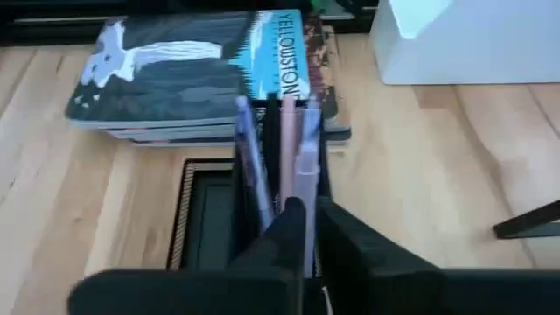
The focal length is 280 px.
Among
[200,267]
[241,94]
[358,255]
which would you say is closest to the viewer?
[358,255]

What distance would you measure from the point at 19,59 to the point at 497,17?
51.4 cm

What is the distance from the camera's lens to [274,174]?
18.0 centimetres

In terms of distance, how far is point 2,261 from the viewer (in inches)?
8.91

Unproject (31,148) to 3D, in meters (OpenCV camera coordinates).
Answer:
(-0.248, -0.010, 0.278)

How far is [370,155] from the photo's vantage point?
273 millimetres

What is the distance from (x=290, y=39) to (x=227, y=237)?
0.21m

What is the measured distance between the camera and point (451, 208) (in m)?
0.25

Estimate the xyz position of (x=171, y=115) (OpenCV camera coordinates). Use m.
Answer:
(-0.097, -0.038, 0.252)

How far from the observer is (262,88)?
26.3 centimetres

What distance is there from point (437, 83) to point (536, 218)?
173 millimetres

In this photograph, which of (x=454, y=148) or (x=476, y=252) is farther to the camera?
(x=454, y=148)

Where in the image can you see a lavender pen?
(306, 162)

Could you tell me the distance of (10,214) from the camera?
0.24 metres

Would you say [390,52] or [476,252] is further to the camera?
[390,52]

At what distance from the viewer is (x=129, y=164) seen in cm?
27.0

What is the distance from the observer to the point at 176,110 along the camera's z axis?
254 millimetres

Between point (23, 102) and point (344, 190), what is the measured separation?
353mm
